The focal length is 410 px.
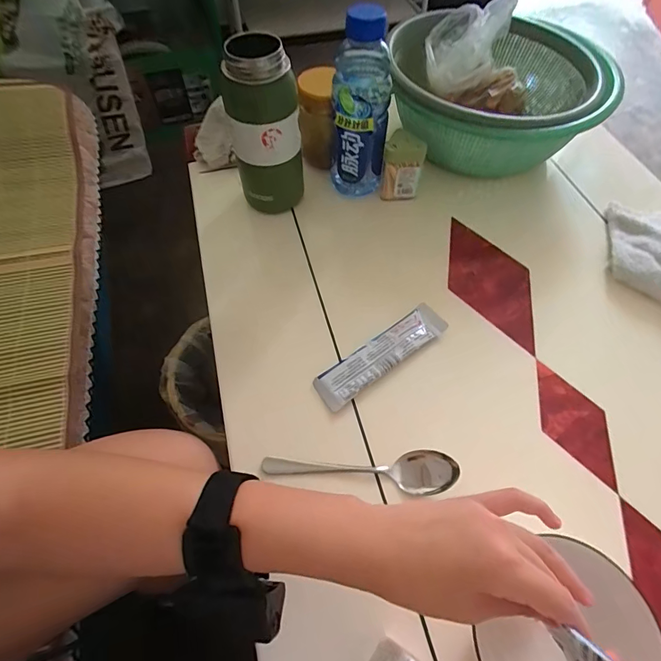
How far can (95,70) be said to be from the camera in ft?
3.215

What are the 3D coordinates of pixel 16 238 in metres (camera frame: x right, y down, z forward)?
(-0.492, -0.144, 0.642)

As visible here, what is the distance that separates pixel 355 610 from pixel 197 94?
57.10 inches

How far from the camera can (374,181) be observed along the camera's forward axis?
0.544 m

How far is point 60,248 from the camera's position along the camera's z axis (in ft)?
2.082

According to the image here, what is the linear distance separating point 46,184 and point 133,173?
58.9 centimetres

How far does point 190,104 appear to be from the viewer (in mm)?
1337

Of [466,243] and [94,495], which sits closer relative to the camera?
[94,495]

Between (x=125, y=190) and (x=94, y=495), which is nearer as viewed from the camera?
(x=94, y=495)

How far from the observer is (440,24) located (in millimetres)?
579

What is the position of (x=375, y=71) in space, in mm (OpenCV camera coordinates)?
(49, -280, 443)

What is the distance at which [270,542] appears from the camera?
250 millimetres

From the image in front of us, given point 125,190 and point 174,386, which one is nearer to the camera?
point 174,386

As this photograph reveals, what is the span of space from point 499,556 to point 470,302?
29.4 centimetres

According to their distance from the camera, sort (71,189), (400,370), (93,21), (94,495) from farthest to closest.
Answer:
(93,21) → (71,189) → (400,370) → (94,495)

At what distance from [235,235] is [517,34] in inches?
19.51

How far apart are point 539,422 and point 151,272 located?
1.015m

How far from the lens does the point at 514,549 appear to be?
9.00 inches

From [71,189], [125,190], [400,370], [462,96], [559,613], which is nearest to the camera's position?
[559,613]

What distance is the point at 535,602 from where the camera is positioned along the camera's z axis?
0.226m

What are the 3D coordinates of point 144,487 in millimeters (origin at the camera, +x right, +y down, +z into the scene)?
(-123, 104, 271)

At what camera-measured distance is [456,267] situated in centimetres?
49.3

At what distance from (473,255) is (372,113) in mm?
203
